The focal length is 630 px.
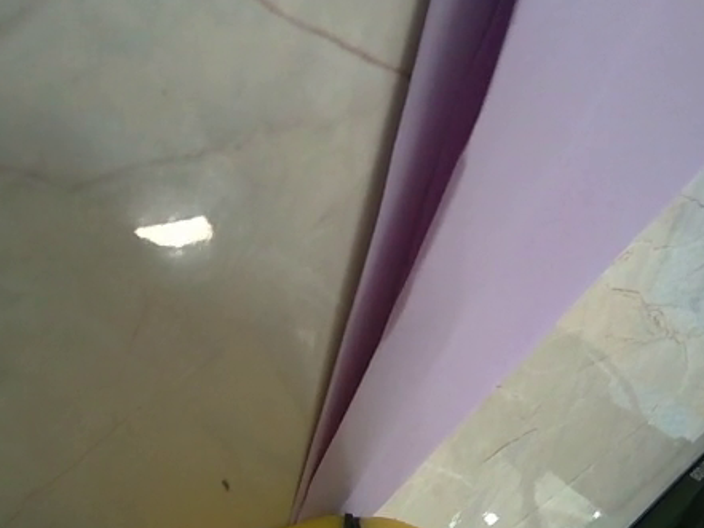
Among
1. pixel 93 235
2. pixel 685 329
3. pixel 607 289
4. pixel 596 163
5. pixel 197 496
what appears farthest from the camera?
pixel 685 329

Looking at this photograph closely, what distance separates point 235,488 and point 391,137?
1.71 inches

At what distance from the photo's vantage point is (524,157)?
0.08 metres

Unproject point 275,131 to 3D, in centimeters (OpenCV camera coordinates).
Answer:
(-0.7, -1.1, 5.4)

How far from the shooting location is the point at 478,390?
103 millimetres

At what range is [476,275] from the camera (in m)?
0.09

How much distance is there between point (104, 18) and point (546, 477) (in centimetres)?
15.1

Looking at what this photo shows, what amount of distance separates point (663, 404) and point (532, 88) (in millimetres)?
178

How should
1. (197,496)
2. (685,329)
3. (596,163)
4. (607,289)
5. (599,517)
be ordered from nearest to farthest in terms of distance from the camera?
(197,496), (596,163), (607,289), (685,329), (599,517)

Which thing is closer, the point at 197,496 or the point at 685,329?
the point at 197,496

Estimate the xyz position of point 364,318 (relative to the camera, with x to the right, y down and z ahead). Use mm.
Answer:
(1, 6, 74)

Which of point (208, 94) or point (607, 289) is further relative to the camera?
point (607, 289)

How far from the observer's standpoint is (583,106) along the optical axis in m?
0.09

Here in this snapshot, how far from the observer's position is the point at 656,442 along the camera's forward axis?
0.789ft

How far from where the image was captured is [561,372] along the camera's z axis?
0.425ft

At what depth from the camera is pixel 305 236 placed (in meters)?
0.06

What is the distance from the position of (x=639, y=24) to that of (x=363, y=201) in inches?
1.94

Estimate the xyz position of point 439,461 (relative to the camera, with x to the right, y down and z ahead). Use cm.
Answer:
(1.5, 3.5, 10.8)

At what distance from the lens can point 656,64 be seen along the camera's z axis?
0.310 ft

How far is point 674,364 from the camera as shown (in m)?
0.20

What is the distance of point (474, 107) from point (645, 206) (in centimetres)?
6.5

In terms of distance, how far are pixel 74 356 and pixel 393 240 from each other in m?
0.04

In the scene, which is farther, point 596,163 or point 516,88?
point 596,163
